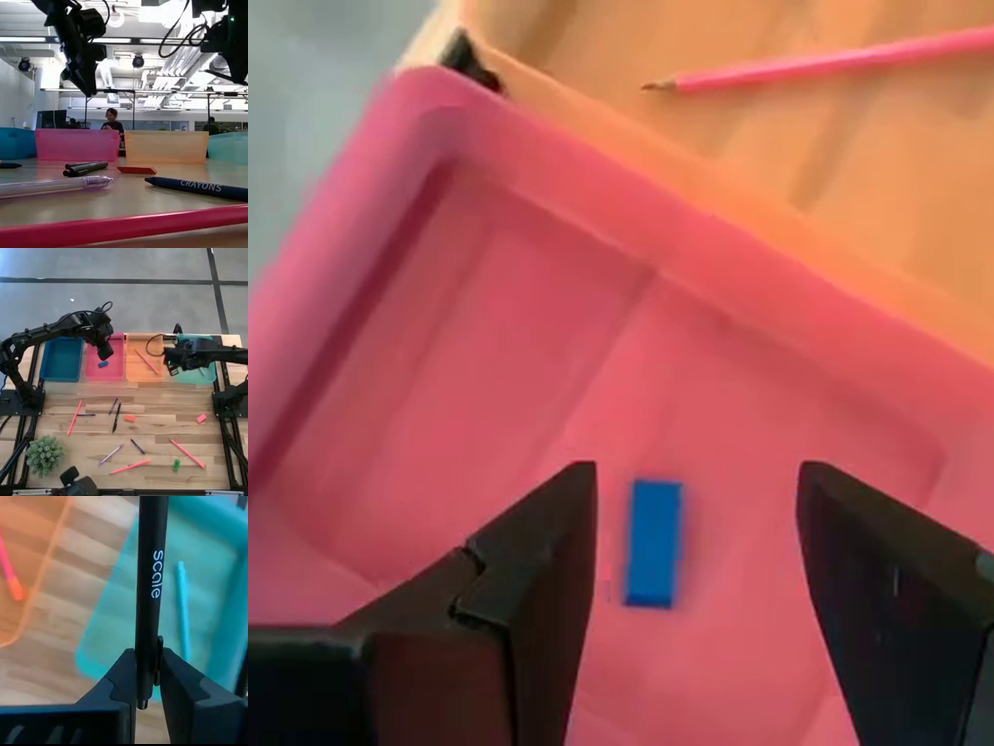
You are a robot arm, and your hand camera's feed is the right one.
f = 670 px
- My hand camera: how far up or down to the blue eraser @ (x=652, y=543) from my aim? Report lengths in mm.
= down 93
- how much distance between gripper fingers and the pink bin @ (x=500, y=350)
Report lengths in mm.
= 183
- How far should the hand move laterally to line up with the blue eraser @ (x=652, y=543)? Report lengths in mm.
= left 9
- What is the projected distance from the fingertips to the blue eraser @ (x=652, y=543) along the approach direction? Report lengths in mm.
= 125
